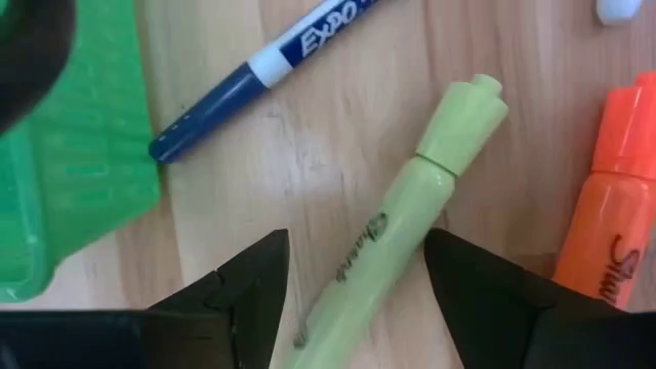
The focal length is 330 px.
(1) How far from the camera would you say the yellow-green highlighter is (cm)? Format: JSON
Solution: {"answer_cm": 9.6}
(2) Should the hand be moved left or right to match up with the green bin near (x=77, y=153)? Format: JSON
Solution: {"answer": "left"}
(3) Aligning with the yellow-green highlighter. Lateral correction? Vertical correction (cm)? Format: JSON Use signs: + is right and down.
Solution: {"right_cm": 0.9, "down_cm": -1.1}
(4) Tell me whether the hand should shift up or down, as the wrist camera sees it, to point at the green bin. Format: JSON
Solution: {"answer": "up"}
